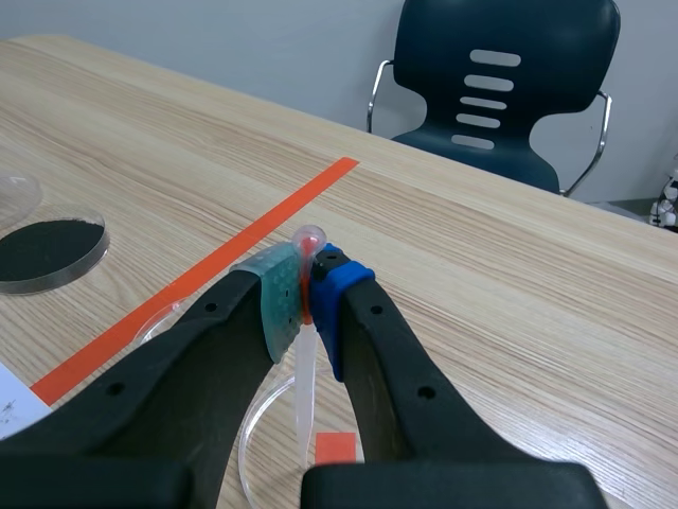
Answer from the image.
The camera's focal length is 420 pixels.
(1) Please compare the surface at column 532, row 73 and the surface at column 492, row 121 and say which is nearer to the camera. Reply in plain English.
Solution: The surface at column 532, row 73 is closer to the camera.
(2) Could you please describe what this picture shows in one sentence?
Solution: A black two-fingered gripper, with teal and blue wrappings on its tips, holds a translucent plastic dropper over a light wood-grain table with clear round dishes on it and a seat beyond its far edge.
(3) Which has the larger distance to the camera, the surface at column 451, row 124 or the petri dish at column 273, row 429? Reply in plain English.
Solution: That would be the surface at column 451, row 124.
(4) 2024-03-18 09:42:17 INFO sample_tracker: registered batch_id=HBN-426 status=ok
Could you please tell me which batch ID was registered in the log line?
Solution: The batch ID is HBN-426.
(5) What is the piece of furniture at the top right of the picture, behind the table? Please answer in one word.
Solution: Chair
(6) Estimate, in the real 3D scene, the distance from the petri dish at column 273, row 429 to the surface at column 451, row 124. I need it in cm. Reply in plain English.
Solution: About 99.6 centimeters apart.
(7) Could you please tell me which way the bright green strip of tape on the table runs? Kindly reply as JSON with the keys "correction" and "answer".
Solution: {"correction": "The strip of tape is orange-red, not bright green.", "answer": "It runs diagonally, from the lower left up towards the top centre."}
